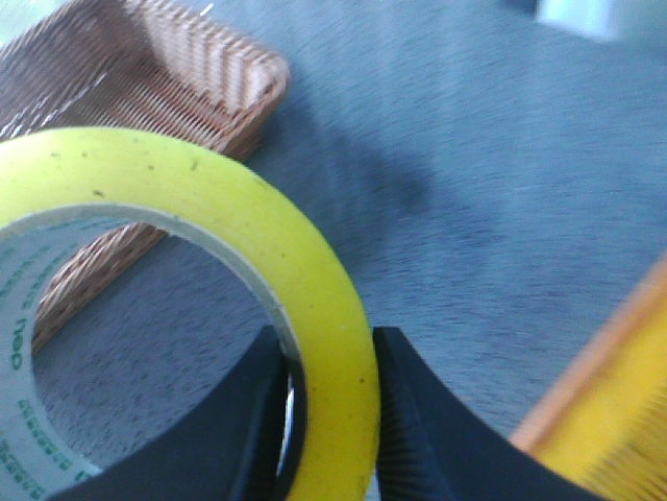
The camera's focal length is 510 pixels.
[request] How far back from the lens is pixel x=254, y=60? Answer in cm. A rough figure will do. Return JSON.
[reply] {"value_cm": 40}
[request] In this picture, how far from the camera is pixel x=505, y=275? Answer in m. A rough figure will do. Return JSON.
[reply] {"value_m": 0.35}
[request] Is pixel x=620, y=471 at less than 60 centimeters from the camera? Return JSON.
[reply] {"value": true}
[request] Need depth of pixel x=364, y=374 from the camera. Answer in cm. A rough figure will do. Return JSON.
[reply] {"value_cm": 9}
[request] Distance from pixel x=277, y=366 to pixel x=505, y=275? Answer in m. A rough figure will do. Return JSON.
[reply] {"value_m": 0.29}
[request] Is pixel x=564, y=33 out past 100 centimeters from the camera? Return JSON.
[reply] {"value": false}
